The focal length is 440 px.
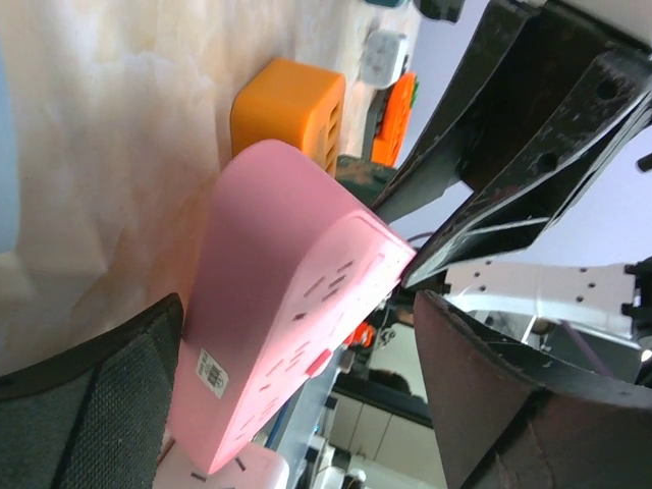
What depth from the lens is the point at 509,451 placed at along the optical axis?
3.35 inches

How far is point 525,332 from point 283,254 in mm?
1149

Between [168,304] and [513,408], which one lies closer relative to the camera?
[513,408]

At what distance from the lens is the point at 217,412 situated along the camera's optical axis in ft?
0.484

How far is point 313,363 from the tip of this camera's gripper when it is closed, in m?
0.053

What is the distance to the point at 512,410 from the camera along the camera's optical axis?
0.274 ft

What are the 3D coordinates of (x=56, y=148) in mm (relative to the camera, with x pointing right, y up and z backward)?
(-59, 21, -93)

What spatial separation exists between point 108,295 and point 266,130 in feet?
0.259

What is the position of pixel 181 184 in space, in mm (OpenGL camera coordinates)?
(-49, 20, -148)

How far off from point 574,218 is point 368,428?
4.231 meters

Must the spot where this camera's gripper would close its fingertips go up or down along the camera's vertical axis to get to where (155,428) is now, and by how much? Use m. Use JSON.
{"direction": "down", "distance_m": 0.030}

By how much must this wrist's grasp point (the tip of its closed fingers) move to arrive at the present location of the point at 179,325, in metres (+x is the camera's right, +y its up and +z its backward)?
(-0.039, -0.007, 0.011)

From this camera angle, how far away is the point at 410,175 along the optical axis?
222 millimetres

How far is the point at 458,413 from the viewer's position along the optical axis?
0.110 m

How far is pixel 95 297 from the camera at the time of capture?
0.121 metres

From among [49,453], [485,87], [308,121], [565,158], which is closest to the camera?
[49,453]

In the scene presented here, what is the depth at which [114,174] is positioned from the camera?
11.4 centimetres

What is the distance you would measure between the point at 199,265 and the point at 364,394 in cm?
489.4

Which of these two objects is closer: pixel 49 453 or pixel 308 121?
pixel 49 453

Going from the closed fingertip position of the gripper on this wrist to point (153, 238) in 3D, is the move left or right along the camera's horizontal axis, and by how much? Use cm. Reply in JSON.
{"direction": "left", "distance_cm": 4.9}

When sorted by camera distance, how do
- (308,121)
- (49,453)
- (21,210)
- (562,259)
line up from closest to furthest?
(49,453) < (21,210) < (308,121) < (562,259)

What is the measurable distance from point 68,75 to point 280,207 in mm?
53

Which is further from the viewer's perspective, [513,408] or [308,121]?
[308,121]

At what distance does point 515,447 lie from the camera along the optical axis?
0.083 metres

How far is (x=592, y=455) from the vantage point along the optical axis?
62 mm

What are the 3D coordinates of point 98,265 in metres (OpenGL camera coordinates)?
(-0.063, -0.006, -0.118)
